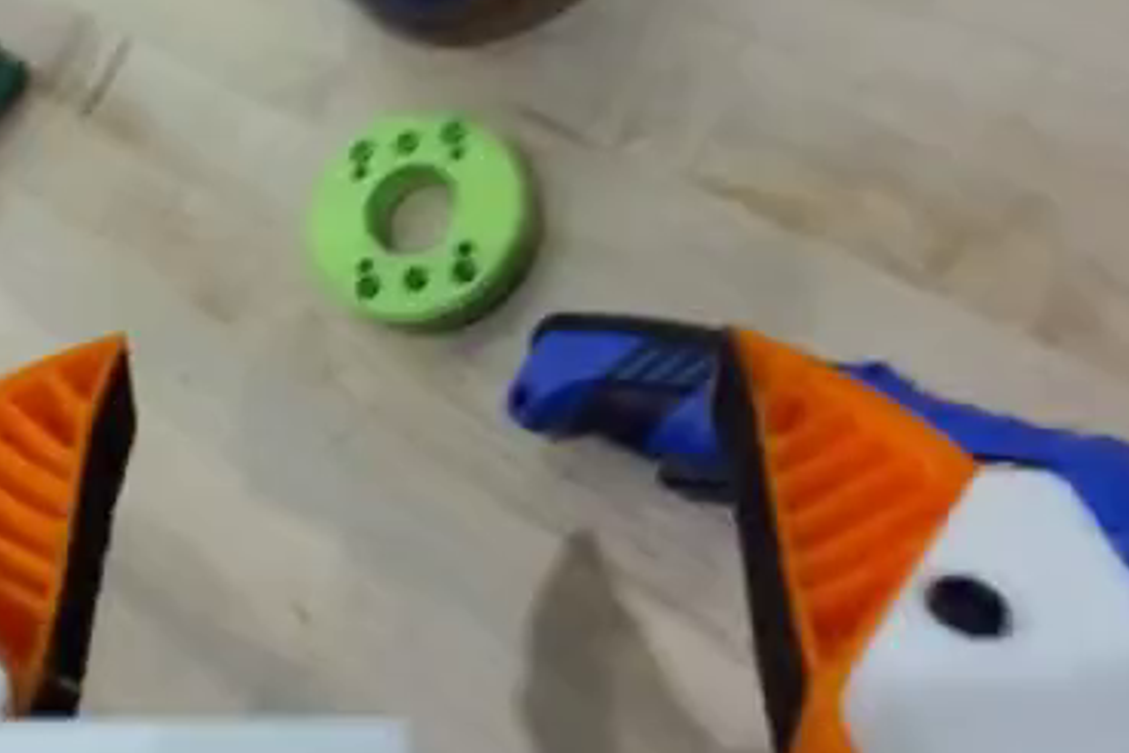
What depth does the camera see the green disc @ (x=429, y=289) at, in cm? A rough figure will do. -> 41
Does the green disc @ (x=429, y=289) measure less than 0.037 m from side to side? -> Nope
